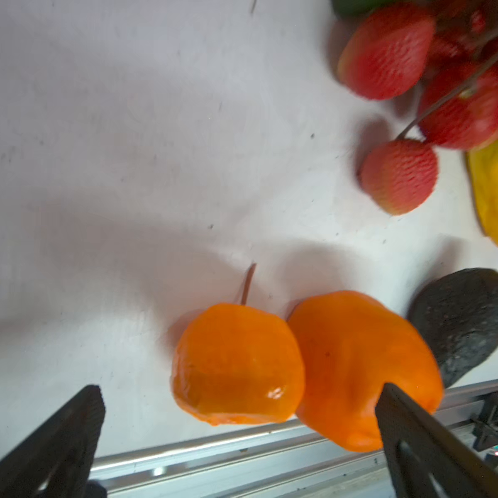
1. If horizontal pixel positions are counted from the image's right edge, is the strawberry @ (384, 56)'s value larger or smaller than the gripper's?
smaller
2. If the camera image were mistakenly flipped horizontally, would the strawberry @ (384, 56) appear to the right or left of the gripper?
left
3. When the gripper slides sideways to push the orange @ (362, 346), which side of the gripper trails, left or right, from the camera's view?
left
4. If the camera swivels sideways, in which direction, right or left, is the orange @ (362, 346) lost before it is ever centred?
left
